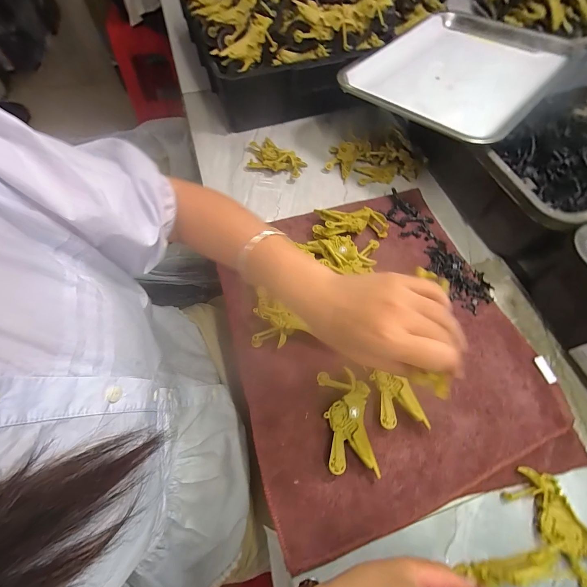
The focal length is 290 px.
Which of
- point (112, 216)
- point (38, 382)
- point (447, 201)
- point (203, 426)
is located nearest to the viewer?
point (38, 382)

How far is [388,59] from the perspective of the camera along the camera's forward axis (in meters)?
0.479

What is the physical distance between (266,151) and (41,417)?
470mm

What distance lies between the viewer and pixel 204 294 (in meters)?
0.645

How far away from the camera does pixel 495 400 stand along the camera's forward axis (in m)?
0.325

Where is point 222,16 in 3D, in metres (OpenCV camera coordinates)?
(-0.113, -0.438, 0.455)

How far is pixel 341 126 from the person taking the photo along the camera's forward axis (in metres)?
0.552

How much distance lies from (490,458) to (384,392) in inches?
4.77

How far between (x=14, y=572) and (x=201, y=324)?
414mm

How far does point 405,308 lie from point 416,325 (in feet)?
0.045

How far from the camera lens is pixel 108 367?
0.222m

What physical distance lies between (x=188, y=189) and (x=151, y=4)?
4.482 feet

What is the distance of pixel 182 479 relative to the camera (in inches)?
13.79

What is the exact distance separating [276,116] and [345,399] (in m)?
0.505

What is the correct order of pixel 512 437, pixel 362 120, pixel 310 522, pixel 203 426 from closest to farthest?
pixel 310 522 → pixel 512 437 → pixel 203 426 → pixel 362 120

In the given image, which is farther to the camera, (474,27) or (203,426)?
(474,27)

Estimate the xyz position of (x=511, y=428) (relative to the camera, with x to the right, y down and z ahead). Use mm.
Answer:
(234, 146, 311)

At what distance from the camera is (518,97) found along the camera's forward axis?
0.404m

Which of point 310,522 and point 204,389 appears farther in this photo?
point 204,389

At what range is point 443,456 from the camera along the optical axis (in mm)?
296

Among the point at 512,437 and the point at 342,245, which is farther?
the point at 342,245

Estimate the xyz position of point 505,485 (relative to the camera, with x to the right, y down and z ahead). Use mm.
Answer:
(211, 192, 288)

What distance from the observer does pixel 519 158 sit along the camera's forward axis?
478mm
